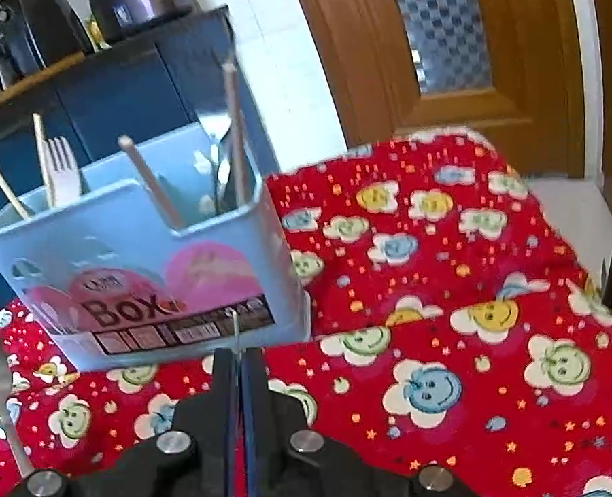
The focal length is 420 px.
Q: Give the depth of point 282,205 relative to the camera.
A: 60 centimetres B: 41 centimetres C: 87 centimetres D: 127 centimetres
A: B
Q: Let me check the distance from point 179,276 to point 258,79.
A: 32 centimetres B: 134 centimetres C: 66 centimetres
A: B
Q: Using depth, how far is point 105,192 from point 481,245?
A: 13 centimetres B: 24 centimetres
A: B
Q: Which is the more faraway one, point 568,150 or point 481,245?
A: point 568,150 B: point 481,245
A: A
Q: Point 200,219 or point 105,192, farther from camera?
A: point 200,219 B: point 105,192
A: A
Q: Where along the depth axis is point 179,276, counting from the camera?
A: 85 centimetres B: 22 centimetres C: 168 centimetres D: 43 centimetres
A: B
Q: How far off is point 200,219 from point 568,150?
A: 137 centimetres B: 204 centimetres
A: A
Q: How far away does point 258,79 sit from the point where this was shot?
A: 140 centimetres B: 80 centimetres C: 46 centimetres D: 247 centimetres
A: A
